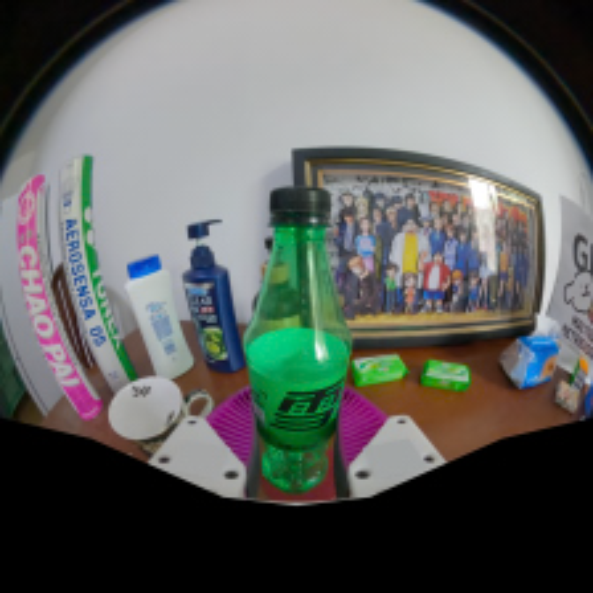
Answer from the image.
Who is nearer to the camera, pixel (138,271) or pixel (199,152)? Pixel (138,271).
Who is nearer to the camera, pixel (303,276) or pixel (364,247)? Pixel (303,276).
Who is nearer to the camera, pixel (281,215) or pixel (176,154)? Pixel (281,215).
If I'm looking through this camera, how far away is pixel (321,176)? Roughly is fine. 35 centimetres.
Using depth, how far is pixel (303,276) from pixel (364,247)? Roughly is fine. 31 centimetres.
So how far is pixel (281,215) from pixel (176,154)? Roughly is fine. 50 centimetres.
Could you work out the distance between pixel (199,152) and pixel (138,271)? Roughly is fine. 30 centimetres.
